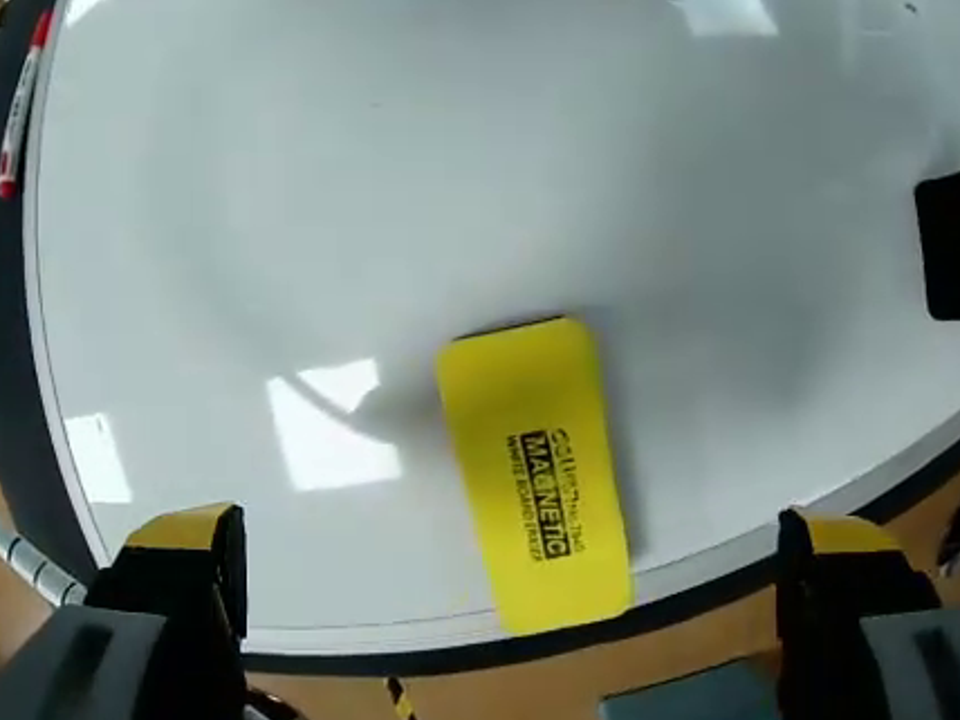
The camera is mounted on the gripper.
1. What gripper opening do I need for the eraser @ (x=532, y=472) in cm? Round it. Spell it out.
five centimetres
2. What's the camera depth reading for the eraser @ (x=532, y=472) in cm? Round it. Spell it out.
fourteen centimetres
